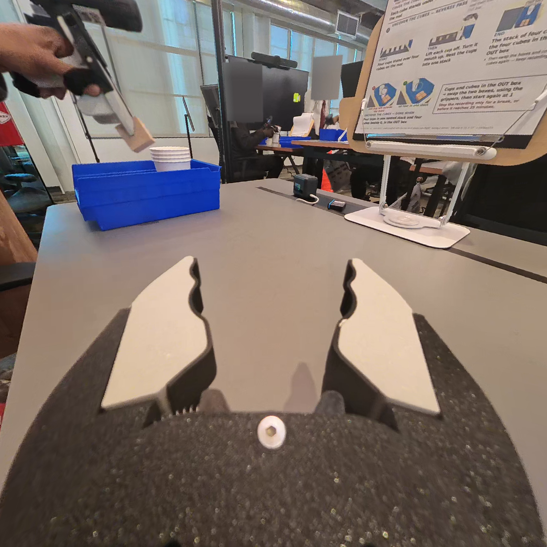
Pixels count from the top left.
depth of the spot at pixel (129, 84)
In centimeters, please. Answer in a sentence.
The depth is 395.9 cm.
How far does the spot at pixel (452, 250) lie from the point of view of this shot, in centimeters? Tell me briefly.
Around 41.3 cm.
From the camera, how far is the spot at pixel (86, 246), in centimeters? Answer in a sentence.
It's roughly 40.5 cm from the lens.
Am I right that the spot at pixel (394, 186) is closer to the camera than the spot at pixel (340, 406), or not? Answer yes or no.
no
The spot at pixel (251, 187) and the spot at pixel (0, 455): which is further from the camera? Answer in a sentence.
The spot at pixel (251, 187) lies farther out.
